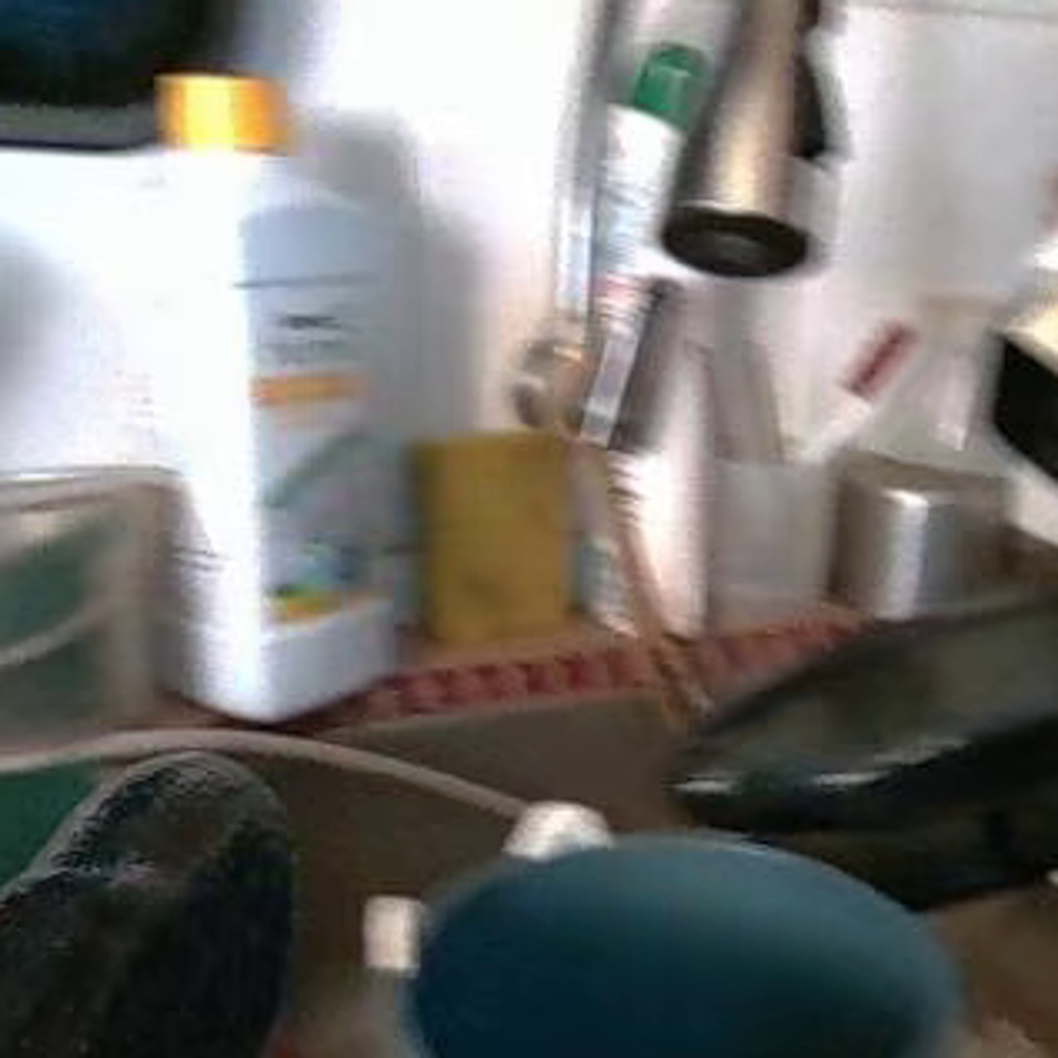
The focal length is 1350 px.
1.4 inches of clearance, enough for the bottle at pixel x=268, y=261? True or false?
false
The bottle at pixel x=268, y=261: how long, in inches? Round it.
9 inches
